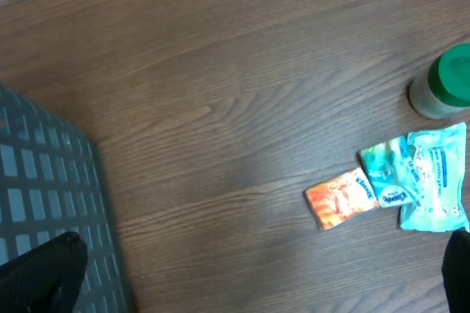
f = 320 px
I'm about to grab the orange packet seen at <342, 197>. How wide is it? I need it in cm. 4.8 cm
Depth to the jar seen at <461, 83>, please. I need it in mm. 331 mm
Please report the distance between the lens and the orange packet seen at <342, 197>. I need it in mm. 374 mm
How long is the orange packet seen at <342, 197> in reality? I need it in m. 0.074 m
